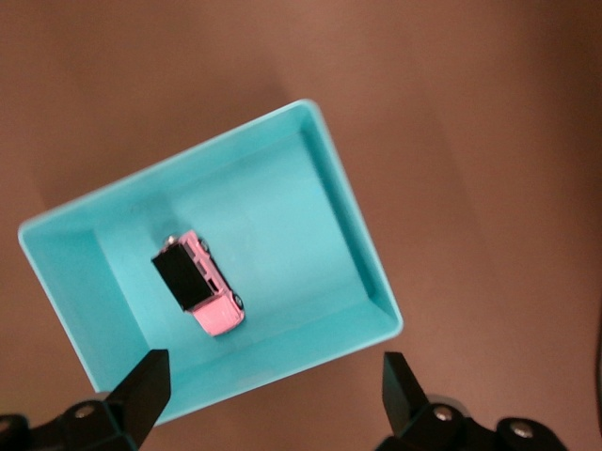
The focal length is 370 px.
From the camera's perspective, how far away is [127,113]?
43.2 cm

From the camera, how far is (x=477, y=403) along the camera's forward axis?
1.496 feet

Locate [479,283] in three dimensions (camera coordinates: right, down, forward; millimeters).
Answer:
(213, 68, 438)

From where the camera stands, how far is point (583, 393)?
0.45 meters

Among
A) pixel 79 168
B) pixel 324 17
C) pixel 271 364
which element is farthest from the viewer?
pixel 79 168

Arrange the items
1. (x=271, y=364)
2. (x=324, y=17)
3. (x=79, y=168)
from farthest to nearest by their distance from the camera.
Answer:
(x=79, y=168) → (x=324, y=17) → (x=271, y=364)

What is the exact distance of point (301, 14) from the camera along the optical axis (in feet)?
1.35

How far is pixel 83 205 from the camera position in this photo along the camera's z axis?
1.131ft

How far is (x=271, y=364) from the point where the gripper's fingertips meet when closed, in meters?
0.23

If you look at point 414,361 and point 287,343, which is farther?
point 414,361

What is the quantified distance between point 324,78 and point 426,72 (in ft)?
0.38

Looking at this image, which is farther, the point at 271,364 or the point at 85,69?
the point at 85,69

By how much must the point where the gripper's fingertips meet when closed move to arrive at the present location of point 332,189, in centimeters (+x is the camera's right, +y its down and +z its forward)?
(4.4, -10.3, 25.4)

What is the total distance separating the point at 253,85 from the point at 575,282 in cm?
45.0

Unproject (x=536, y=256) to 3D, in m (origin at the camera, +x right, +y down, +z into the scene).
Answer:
(0.279, 0.035, 0.432)

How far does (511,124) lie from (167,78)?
403mm

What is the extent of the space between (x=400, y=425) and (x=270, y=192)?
1.119ft

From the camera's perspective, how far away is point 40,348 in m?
0.47

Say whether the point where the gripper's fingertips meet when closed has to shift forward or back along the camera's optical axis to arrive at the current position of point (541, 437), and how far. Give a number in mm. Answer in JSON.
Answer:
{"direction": "back", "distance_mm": 71}

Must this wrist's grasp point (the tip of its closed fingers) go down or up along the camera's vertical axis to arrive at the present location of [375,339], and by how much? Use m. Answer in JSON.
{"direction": "down", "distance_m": 0.044}

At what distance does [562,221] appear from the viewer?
42.6 cm

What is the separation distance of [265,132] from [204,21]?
0.567 feet

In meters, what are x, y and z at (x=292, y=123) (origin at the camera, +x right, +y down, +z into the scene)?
(-0.011, -0.105, 0.369)

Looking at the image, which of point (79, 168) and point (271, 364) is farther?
point (79, 168)

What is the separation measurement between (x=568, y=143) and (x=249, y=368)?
44.1cm

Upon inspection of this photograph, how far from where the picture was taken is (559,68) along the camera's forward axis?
0.41 m

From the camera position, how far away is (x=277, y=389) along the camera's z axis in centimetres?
46.5
